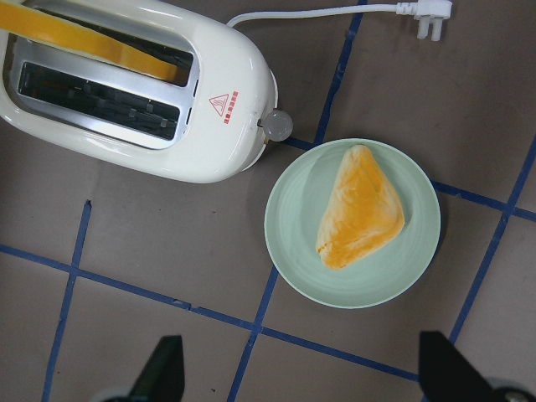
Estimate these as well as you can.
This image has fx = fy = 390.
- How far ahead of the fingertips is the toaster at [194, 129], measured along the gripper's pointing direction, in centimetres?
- about 15.0 centimetres
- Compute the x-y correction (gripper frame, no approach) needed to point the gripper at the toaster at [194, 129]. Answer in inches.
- left 2.8 inches / up 4.0 inches
